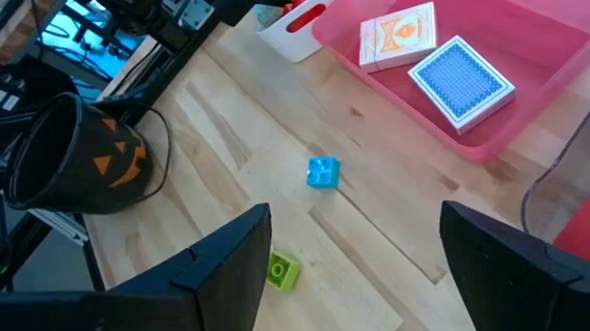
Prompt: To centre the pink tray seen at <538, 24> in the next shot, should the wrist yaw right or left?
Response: right

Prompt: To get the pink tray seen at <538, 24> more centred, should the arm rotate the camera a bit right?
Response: yes

